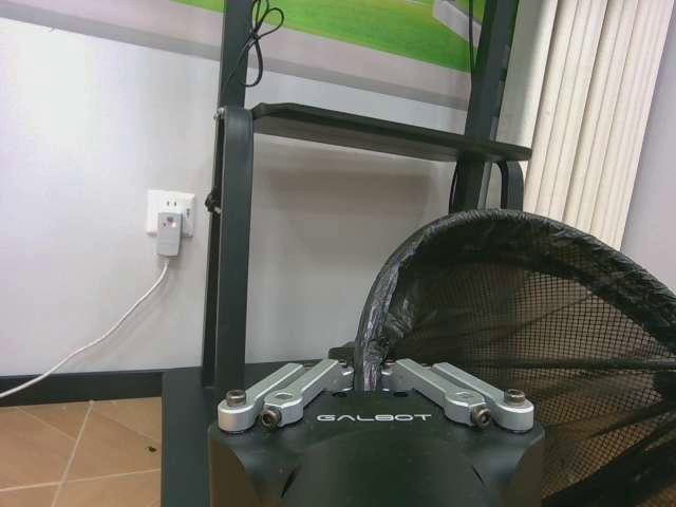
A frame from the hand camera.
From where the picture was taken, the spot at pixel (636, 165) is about 99.8 cm away.
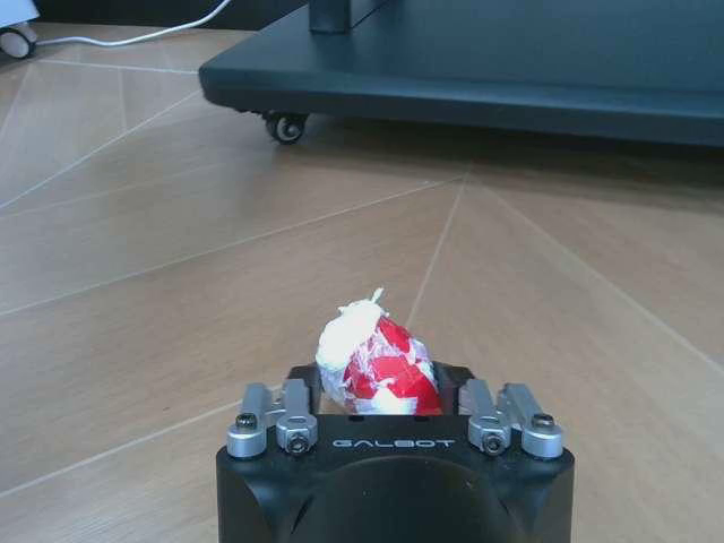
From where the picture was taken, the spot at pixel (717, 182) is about 35.6 cm away.
